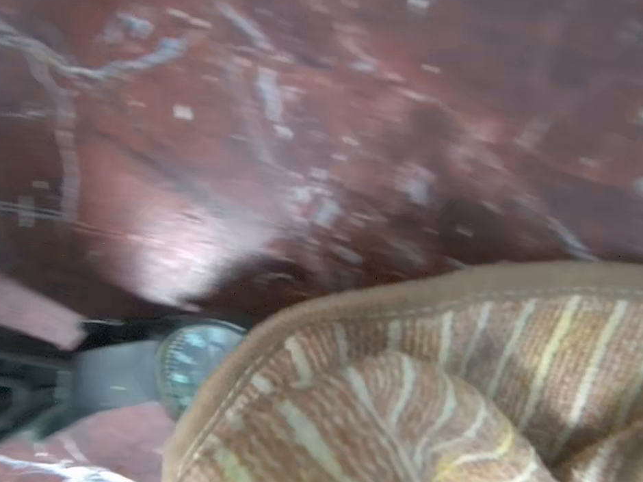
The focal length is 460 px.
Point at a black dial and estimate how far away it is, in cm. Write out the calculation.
Pixel: (191, 351)
Edges: (160, 394), (218, 321)
Apparent size = sqrt((218 - 160)^2 + (394 - 321)^2) = 93 px
Physical size ≈ 2.8 cm
Distance from the camera = focal length * physical size / apparent size = 460 * 2.8 / 93 = 13.8 cm
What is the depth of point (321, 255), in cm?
12.8
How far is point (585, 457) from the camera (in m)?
0.11
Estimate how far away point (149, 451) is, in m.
0.17
